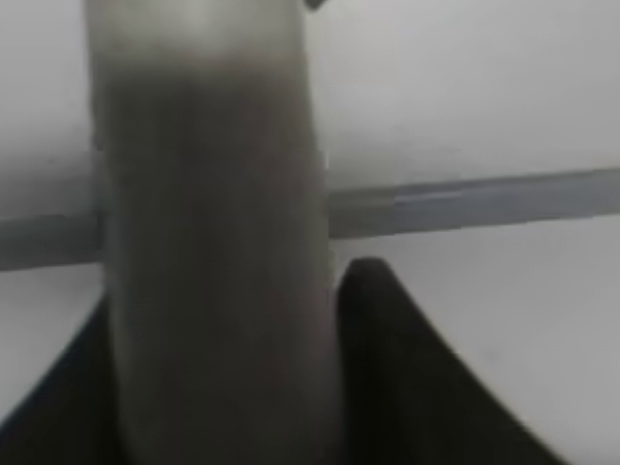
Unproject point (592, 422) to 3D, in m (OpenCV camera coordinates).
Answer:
(0.051, 0.034, 0.193)

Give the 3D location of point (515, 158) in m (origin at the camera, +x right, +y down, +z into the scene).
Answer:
(0.036, -0.013, 0.177)

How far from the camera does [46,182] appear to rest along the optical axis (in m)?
0.175

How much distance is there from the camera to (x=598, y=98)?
17.6 centimetres

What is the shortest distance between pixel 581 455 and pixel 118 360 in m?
0.127

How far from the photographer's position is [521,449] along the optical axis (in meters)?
0.084

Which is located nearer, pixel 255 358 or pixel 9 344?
pixel 255 358

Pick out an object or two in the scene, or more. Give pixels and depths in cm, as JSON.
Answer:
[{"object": "grey handle", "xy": [205, 205], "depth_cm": 8.2}]

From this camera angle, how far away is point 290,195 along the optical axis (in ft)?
0.278

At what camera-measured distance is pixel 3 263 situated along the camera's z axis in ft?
0.595

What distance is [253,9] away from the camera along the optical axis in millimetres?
82

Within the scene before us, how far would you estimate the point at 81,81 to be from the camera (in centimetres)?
17.2

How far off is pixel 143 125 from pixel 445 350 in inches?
1.47

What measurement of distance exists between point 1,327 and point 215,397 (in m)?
0.111

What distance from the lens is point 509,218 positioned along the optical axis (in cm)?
18.4

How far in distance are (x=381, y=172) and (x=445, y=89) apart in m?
0.018

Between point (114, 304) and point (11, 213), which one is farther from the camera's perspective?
point (11, 213)

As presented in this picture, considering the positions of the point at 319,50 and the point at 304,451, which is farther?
the point at 319,50
